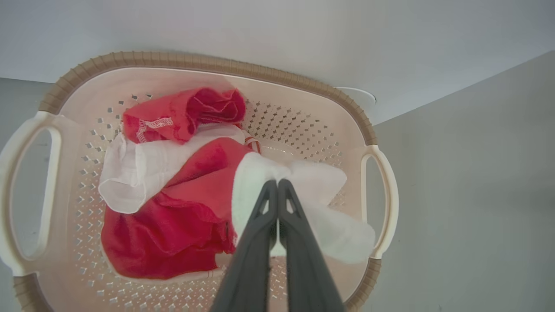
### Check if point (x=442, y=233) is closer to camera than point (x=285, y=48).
nope

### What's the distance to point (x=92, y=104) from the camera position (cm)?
18.6 cm

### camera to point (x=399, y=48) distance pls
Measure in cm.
16.1 cm

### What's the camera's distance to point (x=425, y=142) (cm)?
46.4 cm

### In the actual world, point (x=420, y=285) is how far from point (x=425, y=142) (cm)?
30.9 cm

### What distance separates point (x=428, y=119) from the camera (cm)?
46.9 cm

